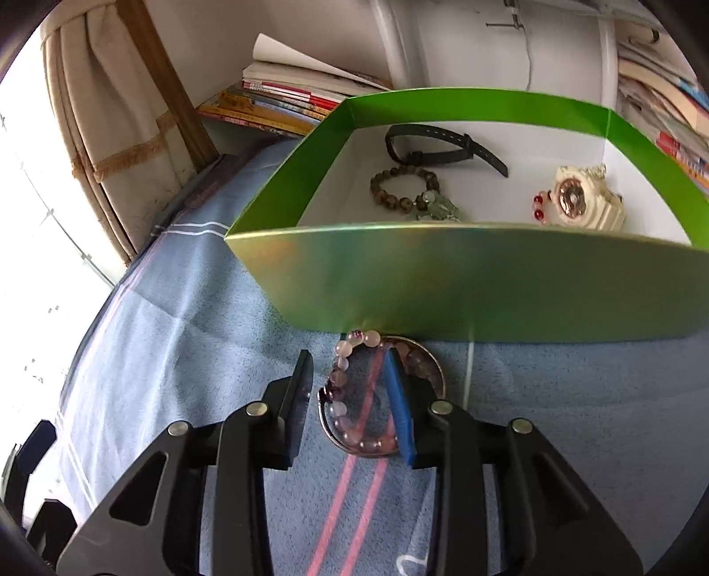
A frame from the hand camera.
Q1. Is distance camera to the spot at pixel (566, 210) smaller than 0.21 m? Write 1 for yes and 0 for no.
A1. 1

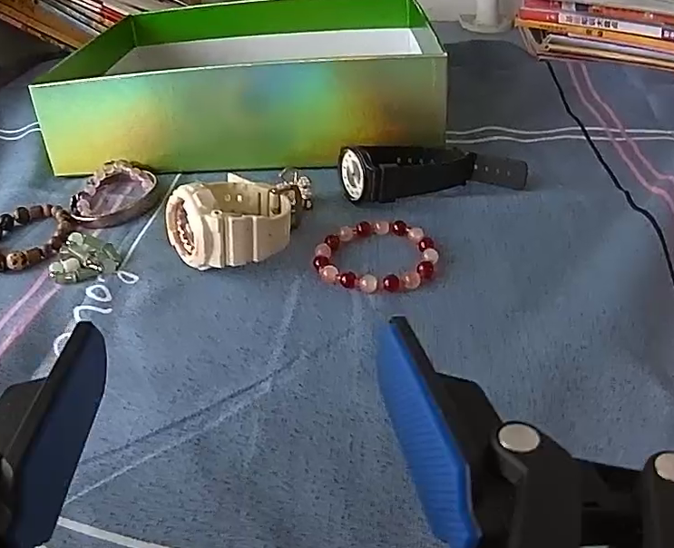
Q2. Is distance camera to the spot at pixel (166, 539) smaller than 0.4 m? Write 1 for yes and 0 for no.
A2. 1

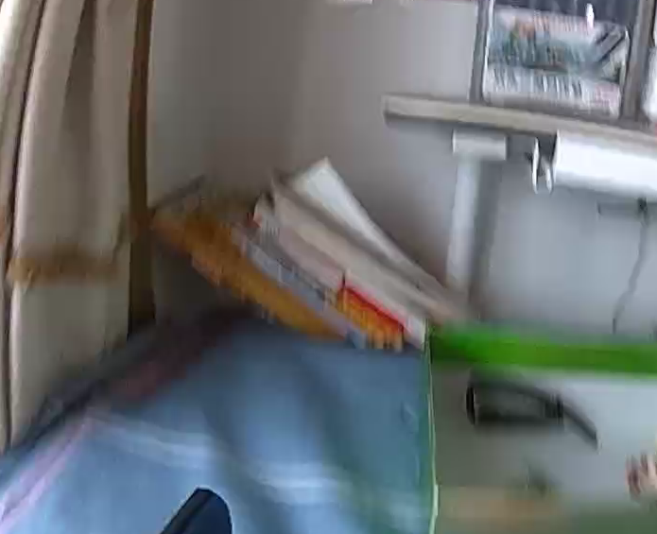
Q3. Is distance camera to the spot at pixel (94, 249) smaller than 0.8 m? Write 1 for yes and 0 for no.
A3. 1

